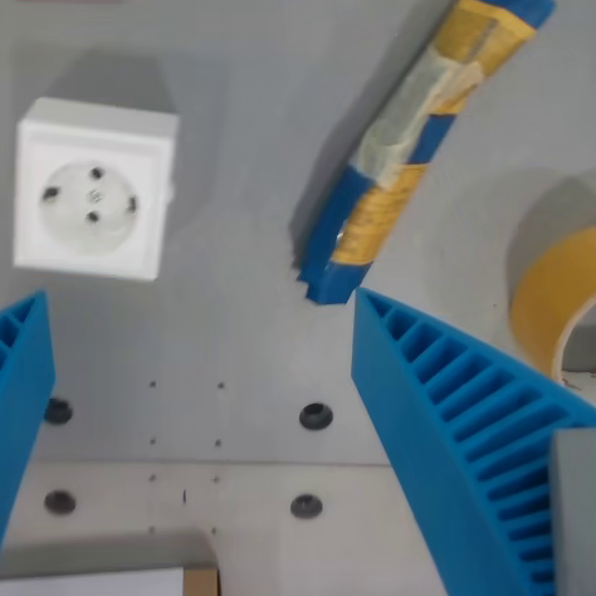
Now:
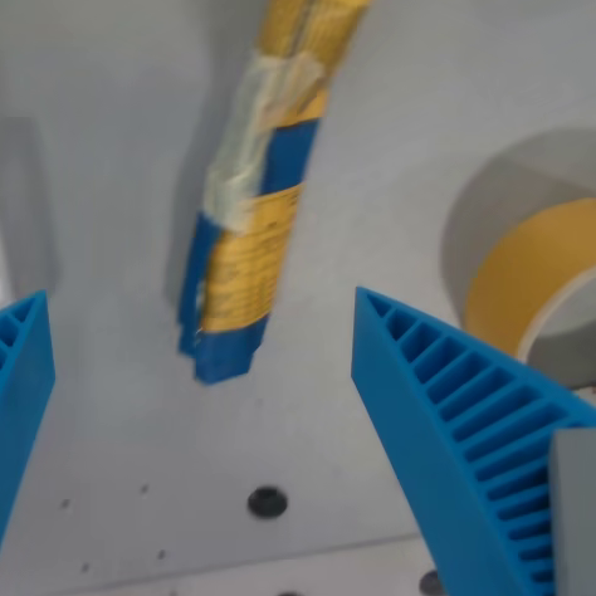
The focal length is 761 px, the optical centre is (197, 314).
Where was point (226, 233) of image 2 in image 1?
[375, 187]
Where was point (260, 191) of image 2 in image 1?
[408, 161]
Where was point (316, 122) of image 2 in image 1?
[453, 117]
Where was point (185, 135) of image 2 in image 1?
[346, 103]
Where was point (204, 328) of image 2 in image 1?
[334, 258]
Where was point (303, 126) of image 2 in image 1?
[445, 118]
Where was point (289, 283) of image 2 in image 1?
[389, 241]
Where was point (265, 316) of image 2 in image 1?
[372, 261]
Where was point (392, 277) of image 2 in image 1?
[469, 254]
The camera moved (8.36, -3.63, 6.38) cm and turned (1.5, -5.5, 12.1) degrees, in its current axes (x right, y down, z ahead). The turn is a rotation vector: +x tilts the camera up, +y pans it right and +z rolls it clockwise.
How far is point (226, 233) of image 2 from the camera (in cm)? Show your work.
Same point in image 1: (375, 187)
Lens distortion: small
Without the rotation = (375, 187) rotated by (-1.5, 5.5, -12.1) degrees = (423, 161)
Parallax in x = 423 − 226 = 197 px
Pixels from centre = 423 − 197 = 226 px
Depth = (focal length × move right − pixels from centre × move ahead) / parallax = (761 × 8.36 − 226 × 6.38) / 197 = (6361.96 − 1441.88) / 197 = 4920.08 / 197 = 25.0 cm
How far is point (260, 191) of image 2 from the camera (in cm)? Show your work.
Same point in image 1: (408, 161)
Lens distortion: small
Without the rotation = (408, 161) rotated by (-1.5, 5.5, -12.1) degrees = (451, 128)
Parallax in x = 451 − 260 = 191 px
Pixels from centre = 451 − 197 = 254 px
Depth = (focal length × move right − pixels from centre × move ahead) / parallax = (761 × 8.36 − 254 × 6.38) / 191 = (6361.96 − 1620.52) / 191 = 4741.44 / 191 = 24.8 cm
